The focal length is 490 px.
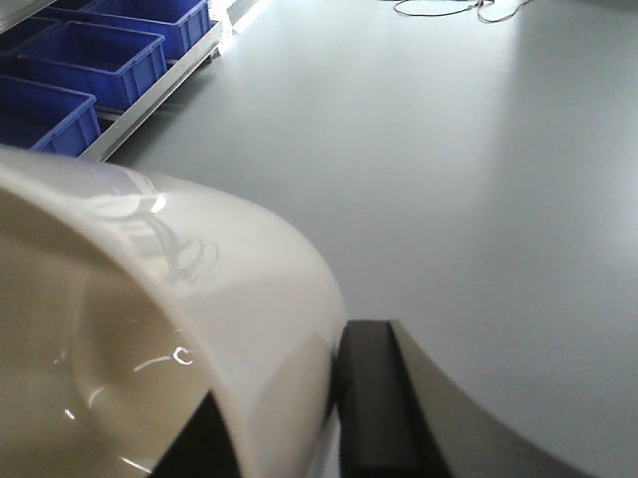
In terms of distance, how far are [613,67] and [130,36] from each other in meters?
1.967

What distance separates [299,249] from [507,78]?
2.161 metres

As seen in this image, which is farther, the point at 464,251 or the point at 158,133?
the point at 158,133

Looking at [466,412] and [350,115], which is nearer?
[466,412]

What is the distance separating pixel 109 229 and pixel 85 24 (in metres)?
2.355

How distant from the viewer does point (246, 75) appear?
2.471m

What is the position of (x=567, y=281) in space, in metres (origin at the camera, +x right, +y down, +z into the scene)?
(0.652, 0.155, 1.283)

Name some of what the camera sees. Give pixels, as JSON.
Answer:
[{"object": "white bin", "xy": [151, 298]}]

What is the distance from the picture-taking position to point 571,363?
3.681 ft

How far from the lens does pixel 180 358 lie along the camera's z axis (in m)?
0.173

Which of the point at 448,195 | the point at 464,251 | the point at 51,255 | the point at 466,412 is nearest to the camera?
the point at 466,412

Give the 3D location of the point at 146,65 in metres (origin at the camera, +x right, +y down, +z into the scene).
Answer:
(-0.679, -0.628, 1.980)

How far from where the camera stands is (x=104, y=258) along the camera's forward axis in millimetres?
165

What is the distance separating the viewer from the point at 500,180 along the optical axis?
1.602 meters

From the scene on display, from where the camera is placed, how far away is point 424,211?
1.555 meters

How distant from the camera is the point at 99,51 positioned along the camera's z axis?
2135mm

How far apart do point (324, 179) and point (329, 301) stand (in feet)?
5.361

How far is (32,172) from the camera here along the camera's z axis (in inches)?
3.76
